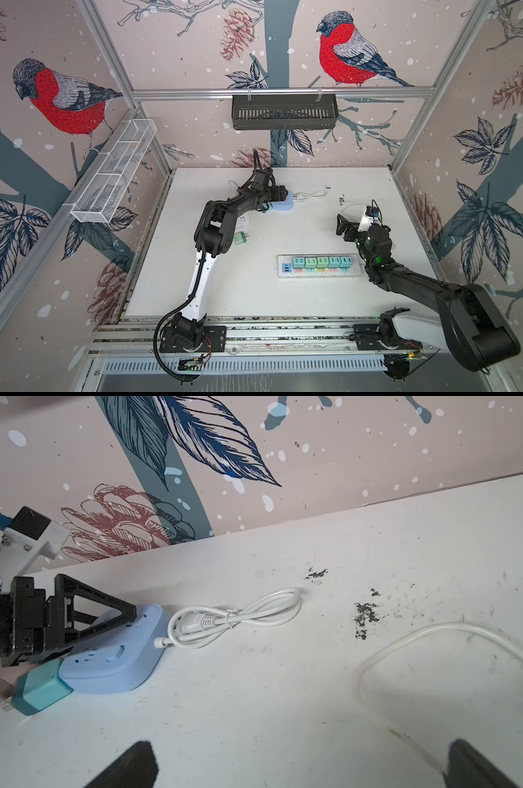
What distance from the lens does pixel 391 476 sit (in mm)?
445

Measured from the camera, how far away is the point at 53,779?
0.289m

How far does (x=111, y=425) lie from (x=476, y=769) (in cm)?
56.5

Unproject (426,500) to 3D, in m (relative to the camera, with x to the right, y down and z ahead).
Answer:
(0.243, -0.125, 0.401)

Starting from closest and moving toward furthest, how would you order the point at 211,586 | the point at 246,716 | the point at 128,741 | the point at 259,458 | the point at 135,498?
1. the point at 246,716
2. the point at 128,741
3. the point at 211,586
4. the point at 259,458
5. the point at 135,498

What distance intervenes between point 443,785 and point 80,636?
32.6 centimetres

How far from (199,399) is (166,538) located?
236 mm

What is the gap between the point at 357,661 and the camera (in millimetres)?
264

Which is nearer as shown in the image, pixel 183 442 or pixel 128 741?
pixel 128 741

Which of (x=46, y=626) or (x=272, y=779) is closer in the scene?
(x=272, y=779)

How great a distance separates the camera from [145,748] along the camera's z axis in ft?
0.315

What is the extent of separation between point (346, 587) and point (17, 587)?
1.033ft

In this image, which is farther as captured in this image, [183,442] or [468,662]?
[183,442]

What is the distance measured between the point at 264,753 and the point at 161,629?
18.8cm

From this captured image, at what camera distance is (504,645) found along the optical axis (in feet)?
0.723

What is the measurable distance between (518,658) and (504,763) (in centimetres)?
8.3

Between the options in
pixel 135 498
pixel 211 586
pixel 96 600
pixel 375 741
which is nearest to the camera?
pixel 375 741

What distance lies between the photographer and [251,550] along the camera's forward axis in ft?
1.490

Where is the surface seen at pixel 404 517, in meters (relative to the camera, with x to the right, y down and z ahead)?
(0.202, -0.099, 0.392)

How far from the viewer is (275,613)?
343 mm

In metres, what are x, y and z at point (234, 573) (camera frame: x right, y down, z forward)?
(-0.034, -0.025, 0.425)

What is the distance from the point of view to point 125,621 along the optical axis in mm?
345

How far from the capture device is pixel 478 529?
1.072ft
